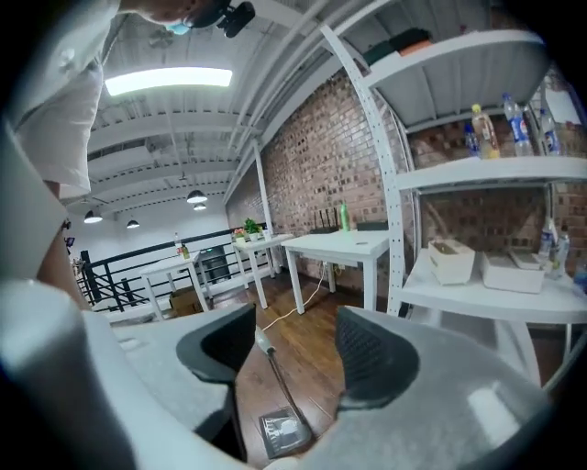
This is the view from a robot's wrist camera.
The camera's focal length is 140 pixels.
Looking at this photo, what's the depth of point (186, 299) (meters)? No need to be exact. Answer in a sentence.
In camera coordinates, point (186, 299) has a depth of 1.36 m.
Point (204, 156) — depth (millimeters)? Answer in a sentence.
Seen from the camera, point (204, 156) lies at a depth of 2823 mm.
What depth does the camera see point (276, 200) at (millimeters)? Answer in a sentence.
Point (276, 200) is at a depth of 2308 mm.
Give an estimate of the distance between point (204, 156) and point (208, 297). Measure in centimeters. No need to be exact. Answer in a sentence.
A straight line from point (204, 156) to point (208, 297) would be 322 cm long.
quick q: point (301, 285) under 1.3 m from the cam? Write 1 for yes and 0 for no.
0
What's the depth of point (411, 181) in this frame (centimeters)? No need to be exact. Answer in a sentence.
The distance from the camera to point (411, 181) is 35 cm.
